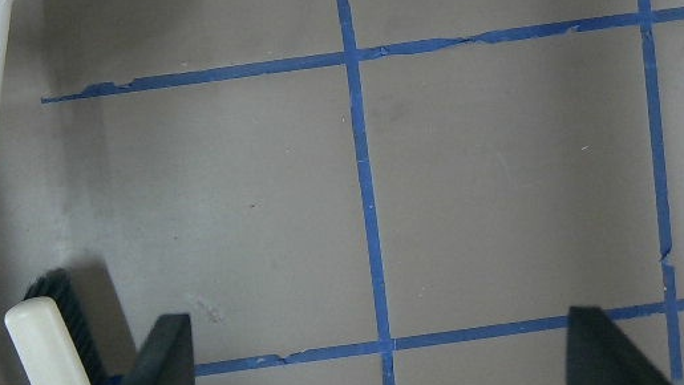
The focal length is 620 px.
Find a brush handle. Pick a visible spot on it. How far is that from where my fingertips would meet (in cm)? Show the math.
Where the fingertips would meet: at (374, 324), depth ≈ 16.0 cm
Brush handle: at (36, 327), depth ≈ 45.1 cm
Ahead = object depth - fingertip depth = 45.1 - 16.0 = 29.1 cm
Right of the fingertips ≈ -22.6 cm
Down from the fingertips ≈ 10.7 cm
Straight-line distance = sqrt(ahead^2 + right^2 + down^2) = sqrt(29.1^2 + (-22.6)^2 + 10.7^2) = 38.4 cm
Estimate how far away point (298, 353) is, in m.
0.51
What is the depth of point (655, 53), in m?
0.49
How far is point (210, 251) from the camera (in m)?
0.50
